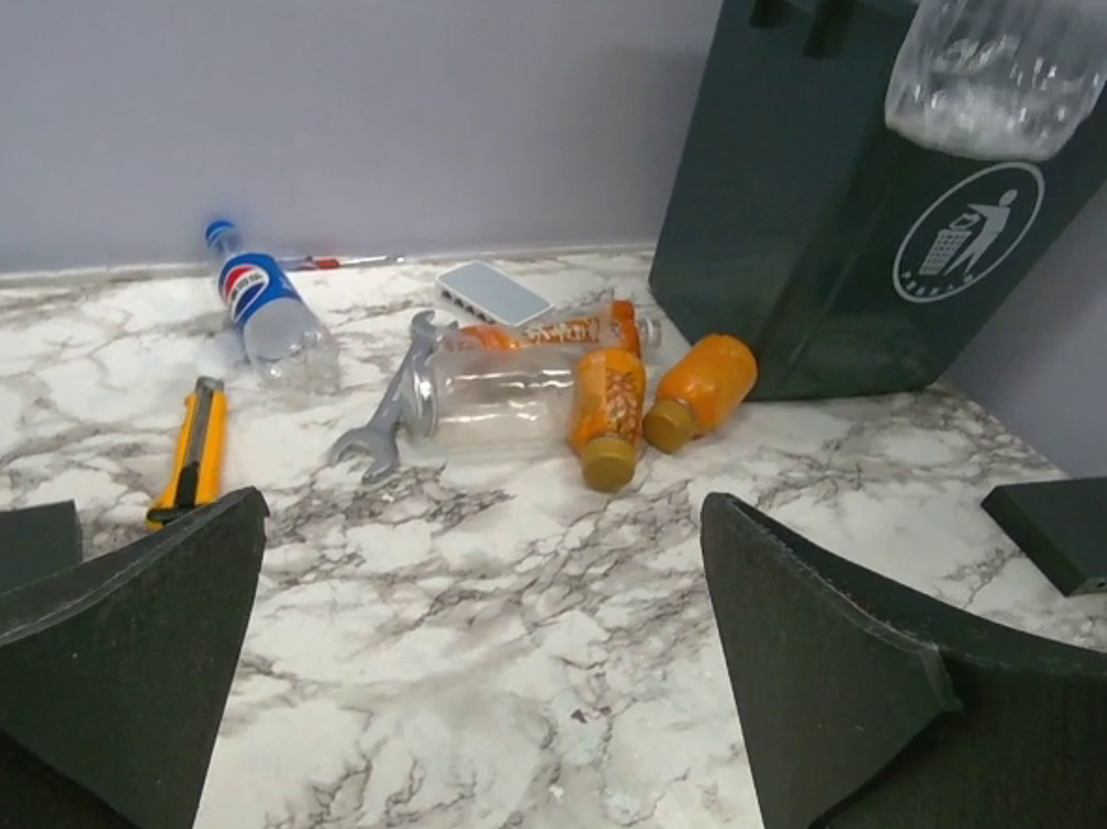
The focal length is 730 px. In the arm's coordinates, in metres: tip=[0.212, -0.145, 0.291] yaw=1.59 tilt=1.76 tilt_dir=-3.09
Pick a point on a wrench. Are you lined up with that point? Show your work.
Wrench: at (374, 439)
Going straight down, the gripper lands: below the picture
Error right in the picture: about -0.048 m
Error up in the picture: about 0.313 m
Picture right, in the arm's axes = (cos(yaw), sin(yaw)) = (cos(1.59), sin(1.59)) = (-0.019, 1.000)
Picture up, in the arm's axes = (-sin(yaw), cos(yaw)) = (-1.000, -0.019)
Move = error right * picture right + error up * picture up = -0.048 * (-0.019, 1.000) + 0.313 * (-1.000, -0.019) = (-0.312, -0.054) m
Goal = tip + move = (0.212, -0.145) + (-0.312, -0.054) = (-0.100, -0.199) m
Distance to move = sqrt((-0.312)^2 + (-0.054)^2) = 0.317 m
Lined up (within 0.02 m)? 0.317 >= 0.02, so no
